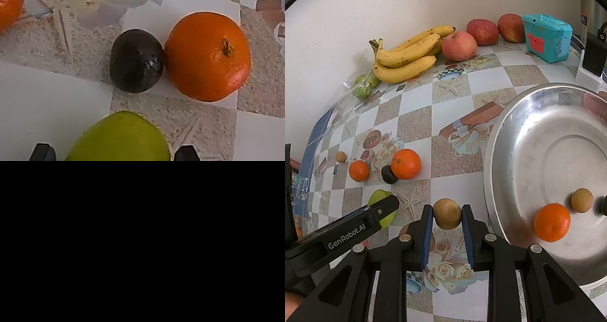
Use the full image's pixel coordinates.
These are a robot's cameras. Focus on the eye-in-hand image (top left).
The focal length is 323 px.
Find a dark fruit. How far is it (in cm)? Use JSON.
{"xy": [136, 61], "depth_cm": 13.0}
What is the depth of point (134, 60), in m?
0.13
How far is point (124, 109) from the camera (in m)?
0.14
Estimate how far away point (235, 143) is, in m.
0.15
